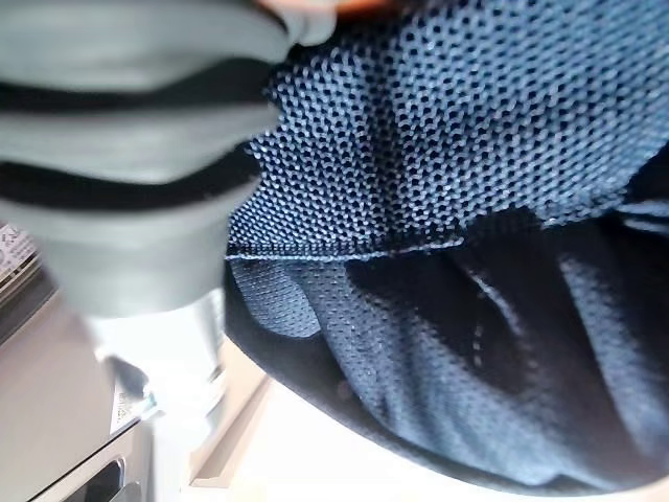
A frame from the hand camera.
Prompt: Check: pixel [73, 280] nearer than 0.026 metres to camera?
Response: No.

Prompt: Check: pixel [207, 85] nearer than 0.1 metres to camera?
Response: Yes.

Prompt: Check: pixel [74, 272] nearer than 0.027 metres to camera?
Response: No.

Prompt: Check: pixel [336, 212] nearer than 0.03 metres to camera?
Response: No.

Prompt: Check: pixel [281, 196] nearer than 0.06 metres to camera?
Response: No.

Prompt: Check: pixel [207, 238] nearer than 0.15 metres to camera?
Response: Yes.

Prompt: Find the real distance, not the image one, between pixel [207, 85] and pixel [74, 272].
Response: 0.041 metres.

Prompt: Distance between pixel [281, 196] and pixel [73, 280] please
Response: 0.044 metres.

